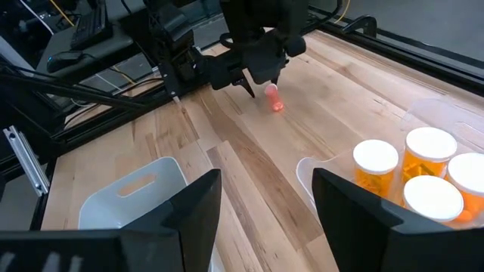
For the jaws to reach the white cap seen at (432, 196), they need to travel 128 mm to the right, 52 mm down and 59 mm forward.
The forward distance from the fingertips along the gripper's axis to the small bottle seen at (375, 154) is 149 mm.
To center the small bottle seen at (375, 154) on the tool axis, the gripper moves 130 mm to the right and 59 mm down.
